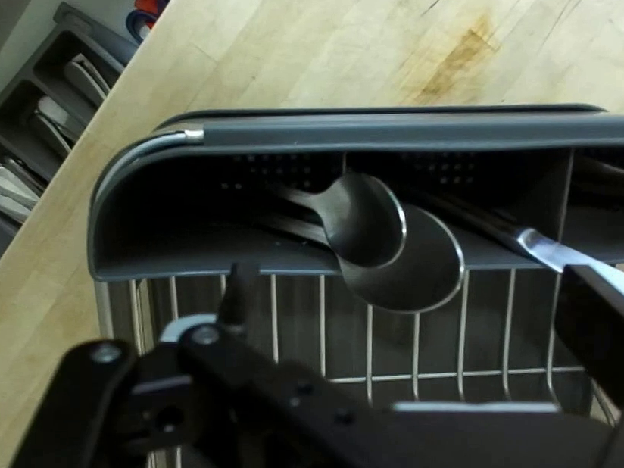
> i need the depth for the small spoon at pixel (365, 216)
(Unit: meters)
0.21 m
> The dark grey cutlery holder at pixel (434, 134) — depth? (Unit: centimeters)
23 cm
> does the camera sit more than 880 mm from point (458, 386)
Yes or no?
no
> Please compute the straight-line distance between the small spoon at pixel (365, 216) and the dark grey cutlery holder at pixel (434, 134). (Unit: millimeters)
50 mm
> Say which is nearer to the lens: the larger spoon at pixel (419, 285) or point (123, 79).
the larger spoon at pixel (419, 285)
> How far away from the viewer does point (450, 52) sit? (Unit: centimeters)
36 cm
